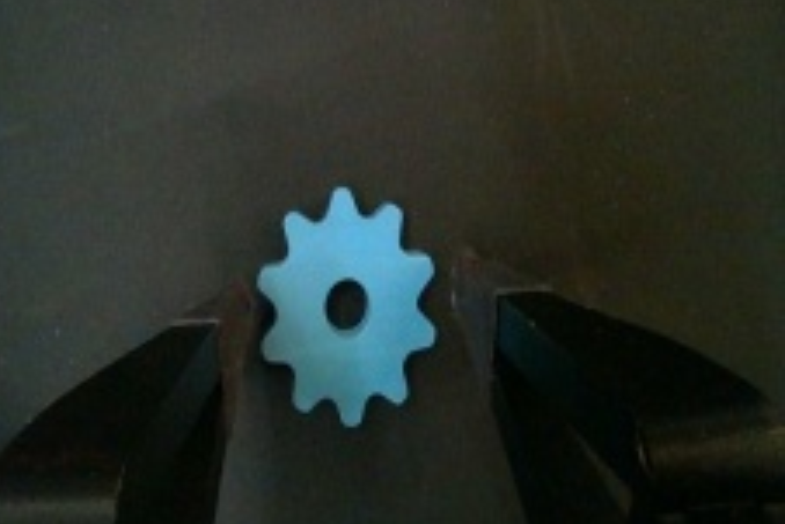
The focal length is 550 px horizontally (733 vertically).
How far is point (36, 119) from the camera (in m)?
0.148
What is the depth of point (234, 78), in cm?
14.8
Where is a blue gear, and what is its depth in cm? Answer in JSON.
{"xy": [342, 366], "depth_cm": 14.8}
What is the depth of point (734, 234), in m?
0.155
